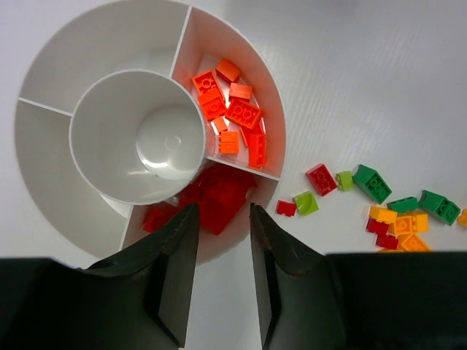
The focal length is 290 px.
[request] Hooking the central cup at (139, 133) and towing it rightward across the picture would take it which way, away from the centre or toward the centre?
[reply] Toward the centre.
[request] From the camera's angle, does the green brick at (305, 200) head right if it's pushed away from the central cup at (139, 133)?
[reply] Yes.
[request] Suppose the gripper picks items starting from the bottom of the frame and working up. Which of the central cup at (139, 133) or the green brick at (305, 200) does it pick second?
[reply] The central cup.
[request] For a person standing where the camera is and facing the same way, which hand, left or right, is nearer to the green brick at (305, 200)?
[reply] Right.
